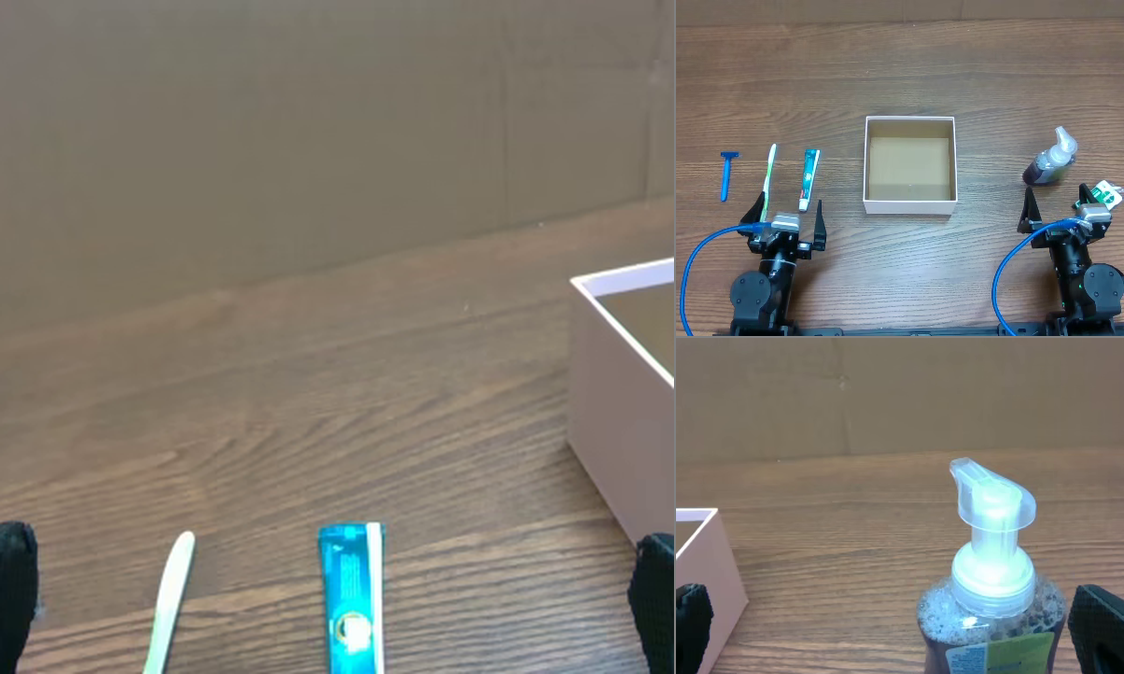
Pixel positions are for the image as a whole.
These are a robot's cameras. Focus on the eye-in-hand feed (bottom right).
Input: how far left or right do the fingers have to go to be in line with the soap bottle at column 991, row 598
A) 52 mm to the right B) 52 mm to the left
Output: A) 52 mm to the right
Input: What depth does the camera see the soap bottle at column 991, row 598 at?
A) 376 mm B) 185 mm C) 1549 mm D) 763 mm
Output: B) 185 mm
